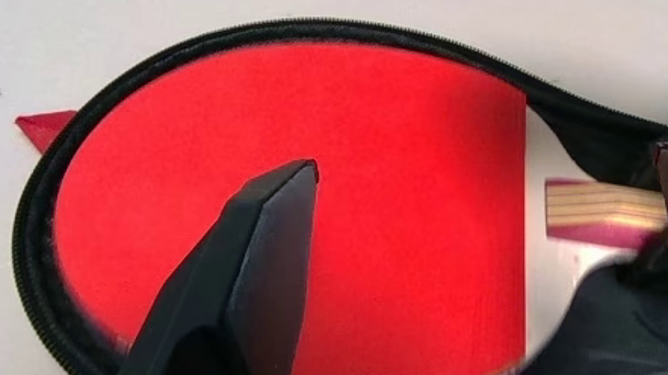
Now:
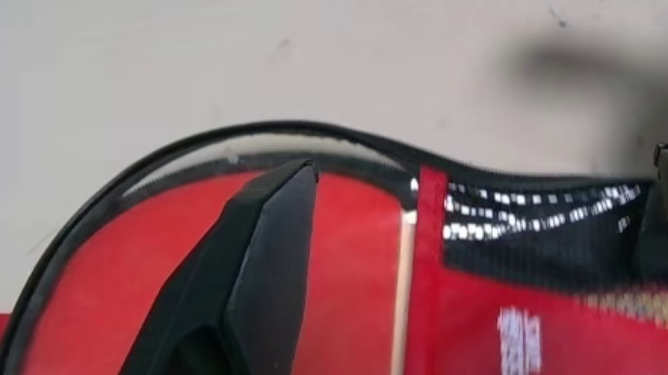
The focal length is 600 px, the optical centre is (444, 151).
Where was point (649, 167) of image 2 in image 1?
out of view
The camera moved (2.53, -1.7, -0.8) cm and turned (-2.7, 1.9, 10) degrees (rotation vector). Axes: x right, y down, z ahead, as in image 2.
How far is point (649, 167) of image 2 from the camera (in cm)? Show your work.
Same point in image 1: out of view, so can't triangulate
Depth: about 28.2 cm
